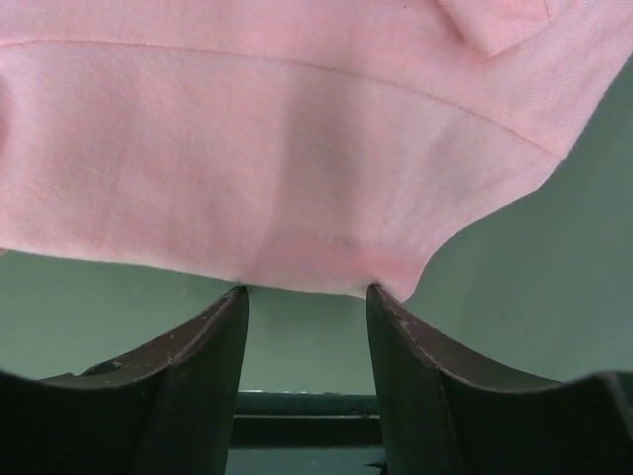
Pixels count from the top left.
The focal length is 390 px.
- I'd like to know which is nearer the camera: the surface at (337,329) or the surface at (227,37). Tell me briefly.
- The closer one is the surface at (227,37).
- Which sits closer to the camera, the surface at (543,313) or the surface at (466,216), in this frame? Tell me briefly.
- The surface at (466,216) sits closer.
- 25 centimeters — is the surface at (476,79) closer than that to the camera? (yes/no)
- yes
